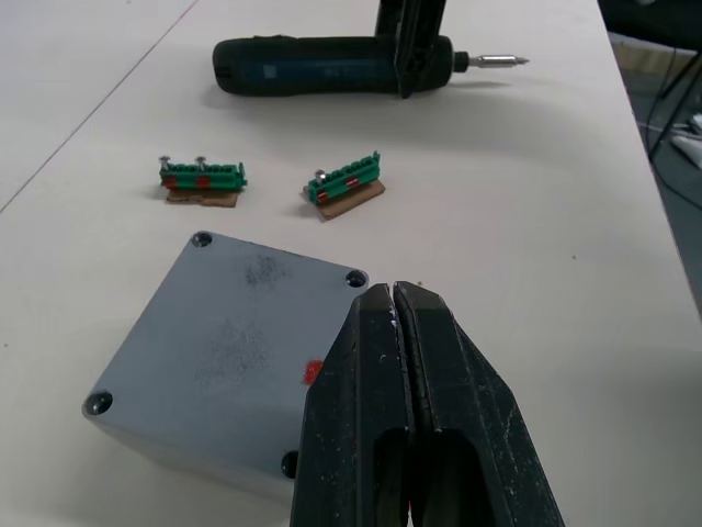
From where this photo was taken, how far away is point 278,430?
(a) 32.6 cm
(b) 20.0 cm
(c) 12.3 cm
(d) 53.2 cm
c
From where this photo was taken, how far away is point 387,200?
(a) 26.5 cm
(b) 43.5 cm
a
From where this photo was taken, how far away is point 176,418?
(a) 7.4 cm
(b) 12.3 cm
b
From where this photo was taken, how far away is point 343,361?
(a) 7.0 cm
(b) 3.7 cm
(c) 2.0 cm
a
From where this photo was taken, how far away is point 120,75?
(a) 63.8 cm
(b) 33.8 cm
b
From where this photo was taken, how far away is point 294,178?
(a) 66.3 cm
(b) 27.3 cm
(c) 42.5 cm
b
